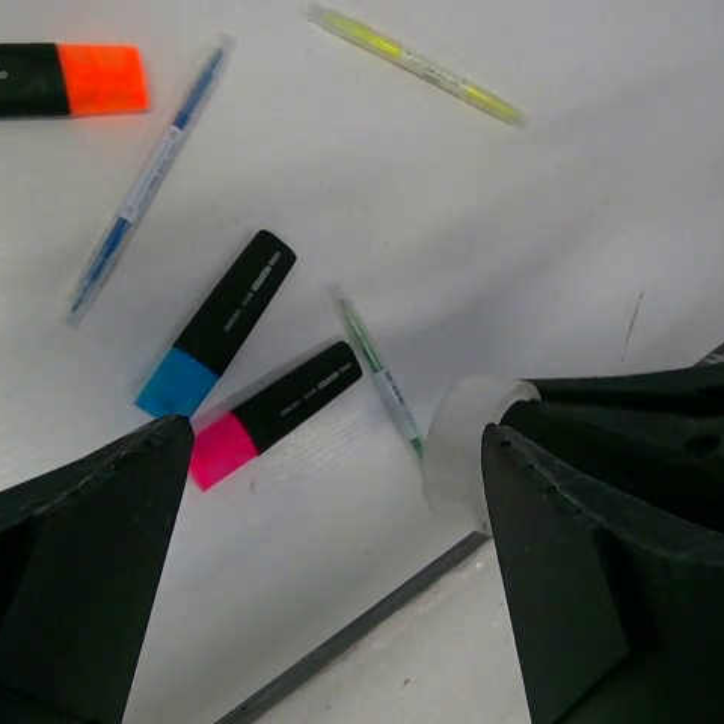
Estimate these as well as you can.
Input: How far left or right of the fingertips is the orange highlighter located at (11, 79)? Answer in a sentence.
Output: Relative to the jaws, the side-to-side position of the orange highlighter located at (11, 79) is 5.1 inches to the left.
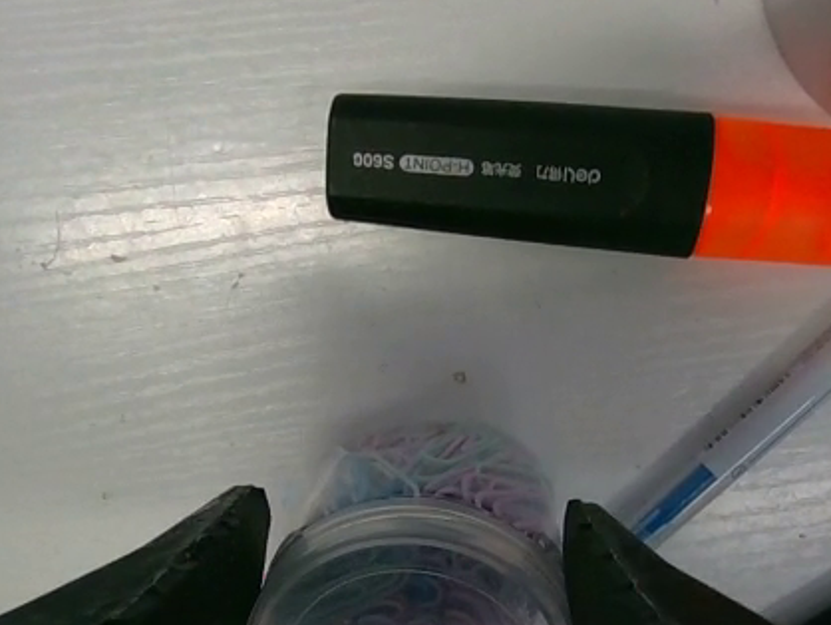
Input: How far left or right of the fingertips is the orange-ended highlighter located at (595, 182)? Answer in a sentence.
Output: Relative to the jaws, the side-to-side position of the orange-ended highlighter located at (595, 182) is 1.3 inches to the right.
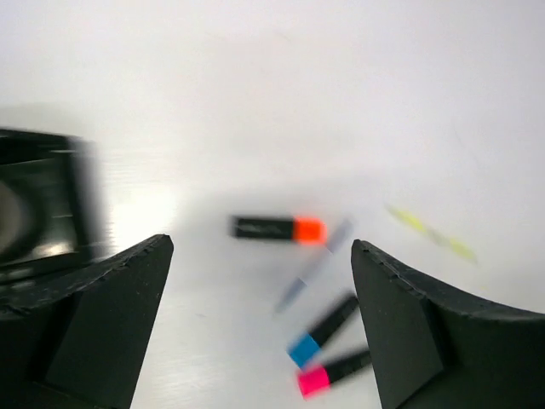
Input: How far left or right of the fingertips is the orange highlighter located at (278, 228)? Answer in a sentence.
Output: Relative to the jaws, the side-to-side position of the orange highlighter located at (278, 228) is 0.5 inches to the right.
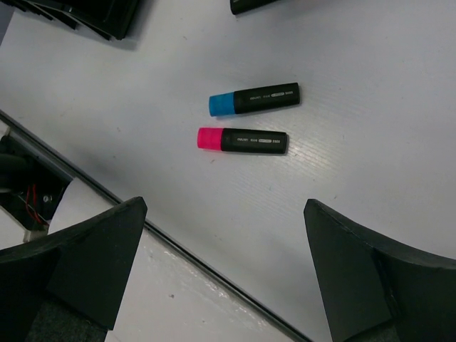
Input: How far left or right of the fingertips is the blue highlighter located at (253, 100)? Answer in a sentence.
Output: Relative to the jaws, the side-to-side position of the blue highlighter located at (253, 100) is 1.0 inches to the right.
